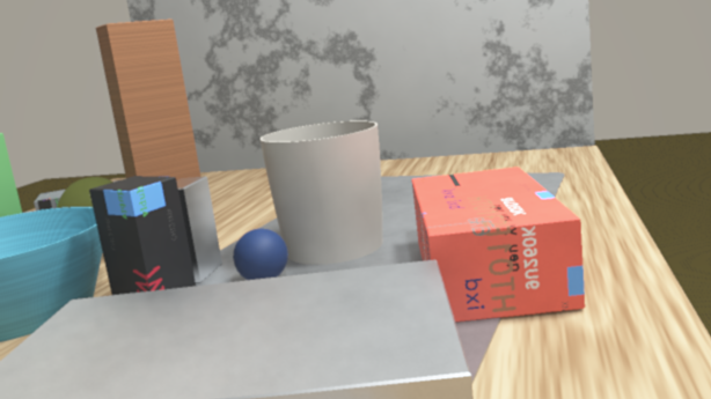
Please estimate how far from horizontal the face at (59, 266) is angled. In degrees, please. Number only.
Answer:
72
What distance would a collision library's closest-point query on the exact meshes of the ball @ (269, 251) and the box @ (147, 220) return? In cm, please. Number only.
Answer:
3.0
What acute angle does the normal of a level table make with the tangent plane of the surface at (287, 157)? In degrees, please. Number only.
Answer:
2
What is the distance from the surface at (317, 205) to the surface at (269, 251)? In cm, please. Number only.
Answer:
5.2
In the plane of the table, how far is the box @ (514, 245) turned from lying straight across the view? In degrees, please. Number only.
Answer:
89
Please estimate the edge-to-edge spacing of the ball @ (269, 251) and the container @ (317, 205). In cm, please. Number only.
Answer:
1.6
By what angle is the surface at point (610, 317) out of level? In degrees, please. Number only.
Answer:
0
